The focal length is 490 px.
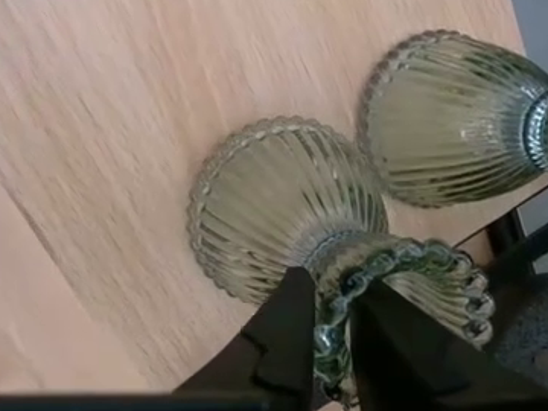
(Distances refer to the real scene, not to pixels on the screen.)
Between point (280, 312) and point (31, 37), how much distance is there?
119 millimetres

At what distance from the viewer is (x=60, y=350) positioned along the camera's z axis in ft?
1.02

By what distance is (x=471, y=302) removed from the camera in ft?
0.38

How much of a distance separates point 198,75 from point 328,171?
0.06 metres

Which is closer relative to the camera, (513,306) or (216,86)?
(216,86)

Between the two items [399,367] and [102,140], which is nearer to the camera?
[399,367]

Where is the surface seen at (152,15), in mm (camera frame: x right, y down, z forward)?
(-38, -60, 157)

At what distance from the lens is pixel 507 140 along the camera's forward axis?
16.5 centimetres

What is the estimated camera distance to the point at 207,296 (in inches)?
7.13

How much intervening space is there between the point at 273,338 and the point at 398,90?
0.13 m

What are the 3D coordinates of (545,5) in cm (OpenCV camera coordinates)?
(77.3, -56.9, 138.2)

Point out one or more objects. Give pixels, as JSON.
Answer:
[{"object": "pale olive-green glass holder", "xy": [314, 235]}]

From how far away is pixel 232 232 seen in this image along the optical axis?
172 millimetres

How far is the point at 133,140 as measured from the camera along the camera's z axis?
0.16m

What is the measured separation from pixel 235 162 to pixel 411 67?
0.07 meters

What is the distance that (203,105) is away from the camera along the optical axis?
0.17 m

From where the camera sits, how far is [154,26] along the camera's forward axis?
0.519 ft

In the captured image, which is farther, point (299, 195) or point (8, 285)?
point (8, 285)
